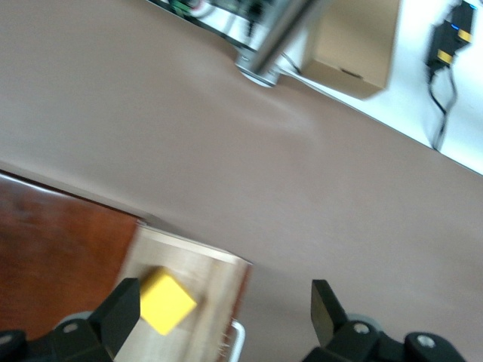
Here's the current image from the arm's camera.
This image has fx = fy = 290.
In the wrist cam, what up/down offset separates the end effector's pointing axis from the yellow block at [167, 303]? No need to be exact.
Target offset 9cm down.
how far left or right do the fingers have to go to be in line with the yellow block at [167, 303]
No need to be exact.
I'd say 8cm left.
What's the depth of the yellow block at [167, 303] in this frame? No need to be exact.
33cm from the camera.
